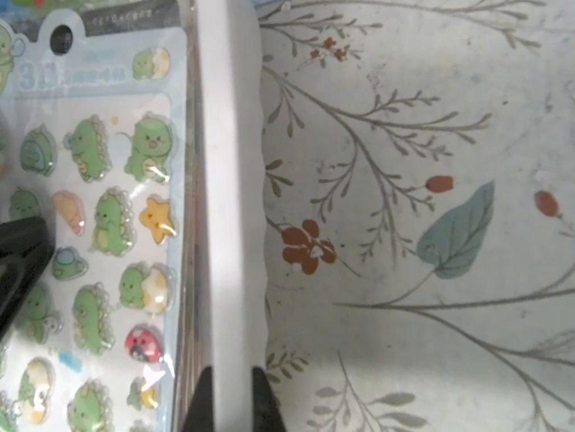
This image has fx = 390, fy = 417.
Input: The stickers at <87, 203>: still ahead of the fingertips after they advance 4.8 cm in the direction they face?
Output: No.
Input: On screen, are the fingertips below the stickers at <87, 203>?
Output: Yes.
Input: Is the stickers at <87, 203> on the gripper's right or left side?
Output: Left.
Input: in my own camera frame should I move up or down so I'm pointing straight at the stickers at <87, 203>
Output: Up.
